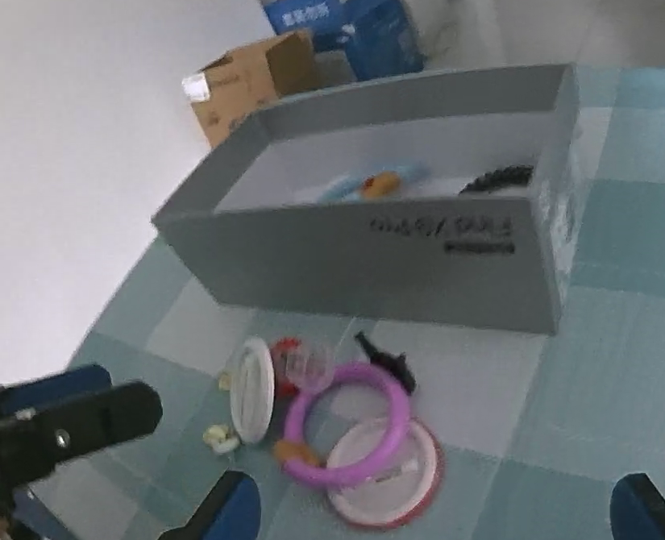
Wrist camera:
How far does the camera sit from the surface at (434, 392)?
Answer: The surface at (434, 392) sits 170 millimeters from the camera.
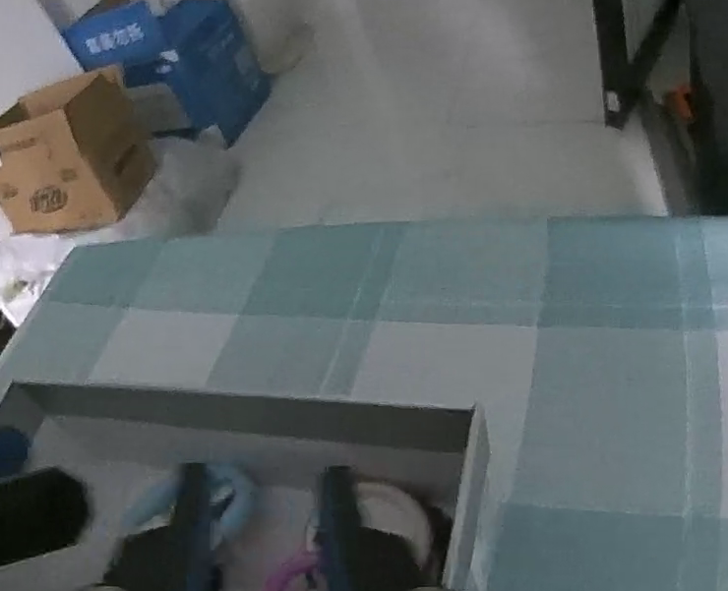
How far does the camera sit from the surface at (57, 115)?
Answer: The surface at (57, 115) sits 811 millimeters from the camera.
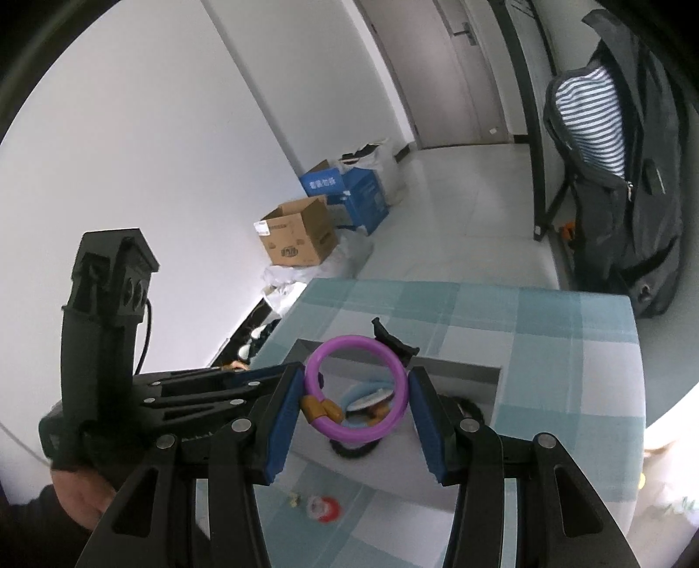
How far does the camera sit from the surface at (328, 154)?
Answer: The surface at (328, 154) sits 1385 millimeters from the camera.
